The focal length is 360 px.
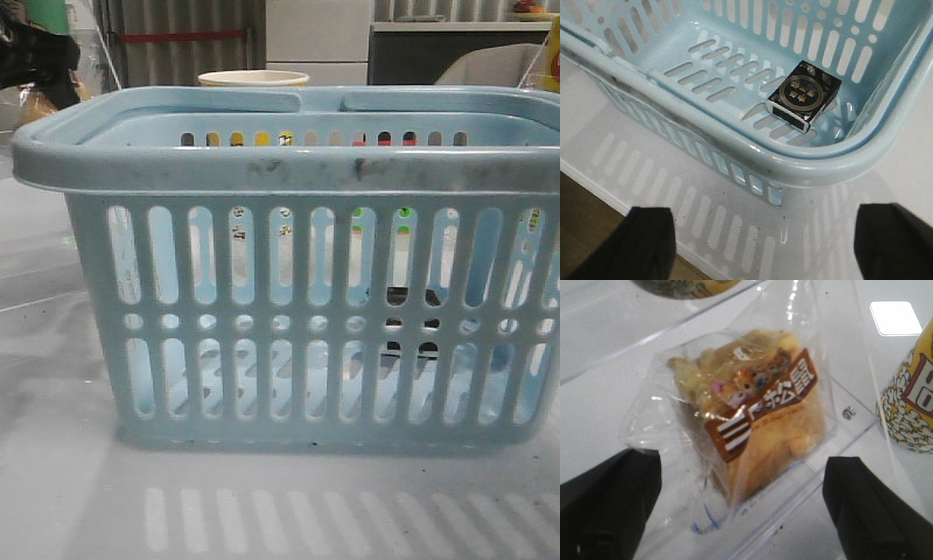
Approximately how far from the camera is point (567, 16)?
1.068 ft

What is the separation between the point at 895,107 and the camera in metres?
0.197

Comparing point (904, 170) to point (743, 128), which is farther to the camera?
point (904, 170)

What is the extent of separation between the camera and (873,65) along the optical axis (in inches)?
14.10

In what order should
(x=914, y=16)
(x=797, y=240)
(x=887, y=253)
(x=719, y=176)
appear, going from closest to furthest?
1. (x=887, y=253)
2. (x=914, y=16)
3. (x=797, y=240)
4. (x=719, y=176)

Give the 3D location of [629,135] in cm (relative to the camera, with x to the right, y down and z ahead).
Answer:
(-13.0, -0.5, 40.3)

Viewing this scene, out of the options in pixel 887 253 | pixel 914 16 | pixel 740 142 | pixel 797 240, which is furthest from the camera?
pixel 797 240

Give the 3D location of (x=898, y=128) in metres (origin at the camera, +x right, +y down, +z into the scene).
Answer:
(0.083, -0.006, 0.193)

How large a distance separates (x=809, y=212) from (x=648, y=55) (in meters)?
0.268

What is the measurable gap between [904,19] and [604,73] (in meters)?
0.244

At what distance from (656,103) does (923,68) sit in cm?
15.8

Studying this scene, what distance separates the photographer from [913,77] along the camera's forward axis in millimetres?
207

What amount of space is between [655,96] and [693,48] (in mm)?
269

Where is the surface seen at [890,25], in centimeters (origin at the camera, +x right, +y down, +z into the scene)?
(12.9, -10.3, 31.7)

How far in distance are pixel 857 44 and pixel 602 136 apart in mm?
290

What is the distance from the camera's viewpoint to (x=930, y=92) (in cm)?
42.3

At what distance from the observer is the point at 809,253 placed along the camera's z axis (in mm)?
340

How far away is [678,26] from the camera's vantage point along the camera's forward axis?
0.462 meters

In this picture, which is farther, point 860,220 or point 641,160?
point 641,160

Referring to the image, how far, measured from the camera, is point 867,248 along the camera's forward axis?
100 mm

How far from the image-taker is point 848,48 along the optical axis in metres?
0.384

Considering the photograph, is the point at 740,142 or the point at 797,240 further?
the point at 797,240

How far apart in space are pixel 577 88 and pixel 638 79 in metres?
0.270
